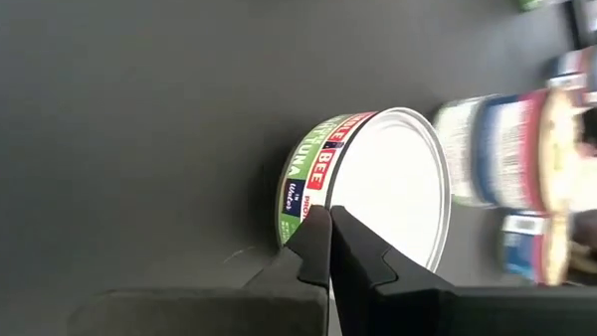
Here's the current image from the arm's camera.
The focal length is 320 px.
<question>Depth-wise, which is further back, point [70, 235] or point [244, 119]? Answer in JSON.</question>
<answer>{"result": "point [244, 119]"}</answer>
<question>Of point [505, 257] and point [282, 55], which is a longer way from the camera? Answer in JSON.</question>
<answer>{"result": "point [505, 257]"}</answer>
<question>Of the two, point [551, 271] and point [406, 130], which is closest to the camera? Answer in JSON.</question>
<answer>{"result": "point [406, 130]"}</answer>
